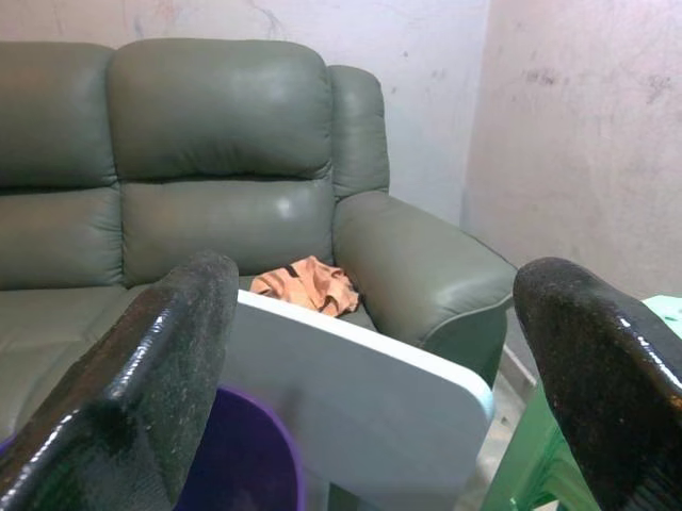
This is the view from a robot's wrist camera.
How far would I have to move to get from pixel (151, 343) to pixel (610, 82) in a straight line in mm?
1057mm
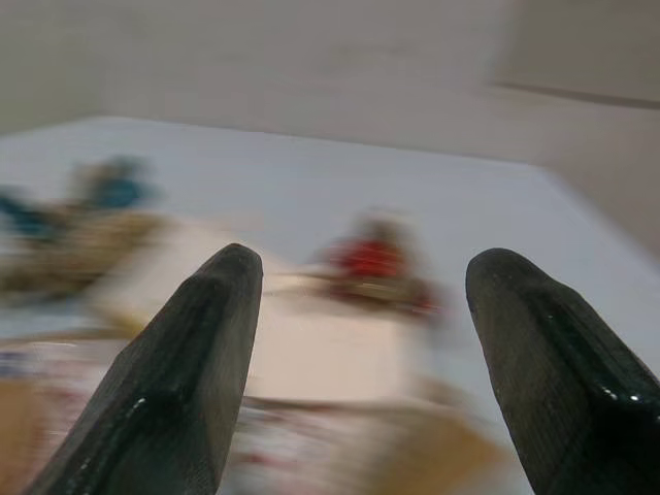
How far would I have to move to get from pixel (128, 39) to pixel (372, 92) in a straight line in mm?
497mm
